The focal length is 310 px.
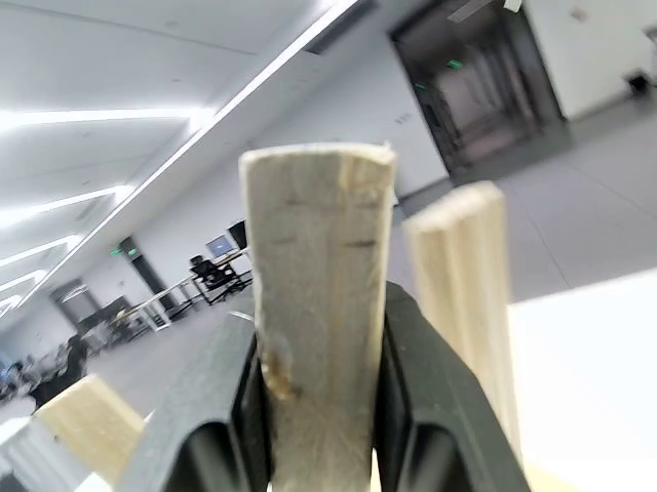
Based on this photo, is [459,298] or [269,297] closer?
[269,297]

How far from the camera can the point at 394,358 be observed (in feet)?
0.204

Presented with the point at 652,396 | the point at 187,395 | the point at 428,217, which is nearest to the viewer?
the point at 187,395

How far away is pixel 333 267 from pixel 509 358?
0.409ft

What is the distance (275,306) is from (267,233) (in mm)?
15

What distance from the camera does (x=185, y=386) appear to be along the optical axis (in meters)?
0.058

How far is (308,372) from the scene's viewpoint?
63 mm

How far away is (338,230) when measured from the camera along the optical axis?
6.0 cm

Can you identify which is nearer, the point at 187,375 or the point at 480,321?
the point at 187,375

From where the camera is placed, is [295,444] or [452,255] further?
[452,255]

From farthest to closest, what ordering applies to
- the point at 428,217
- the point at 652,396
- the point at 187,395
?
the point at 652,396 > the point at 428,217 > the point at 187,395

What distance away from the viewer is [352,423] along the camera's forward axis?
0.066 m

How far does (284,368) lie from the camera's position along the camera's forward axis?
6.4cm

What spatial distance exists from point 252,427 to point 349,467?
25 millimetres

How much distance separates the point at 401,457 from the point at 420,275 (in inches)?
3.09

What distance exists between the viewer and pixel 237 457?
0.187ft

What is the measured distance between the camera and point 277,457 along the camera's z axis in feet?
0.225

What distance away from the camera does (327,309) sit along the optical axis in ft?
0.204

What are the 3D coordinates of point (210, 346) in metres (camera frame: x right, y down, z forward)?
(-0.024, 0.018, 0.066)

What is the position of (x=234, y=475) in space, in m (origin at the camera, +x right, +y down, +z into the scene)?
(-0.017, 0.039, 0.057)

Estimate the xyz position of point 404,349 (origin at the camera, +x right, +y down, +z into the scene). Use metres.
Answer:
(0.016, 0.017, 0.063)
